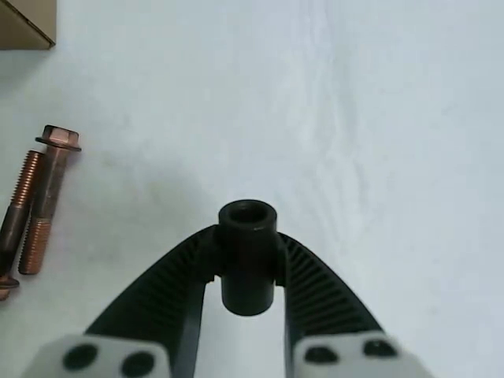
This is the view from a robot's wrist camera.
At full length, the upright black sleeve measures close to forty-four millimetres.
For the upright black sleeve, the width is twenty-one millimetres.
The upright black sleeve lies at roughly one hundred twenty-one millimetres from the camera.
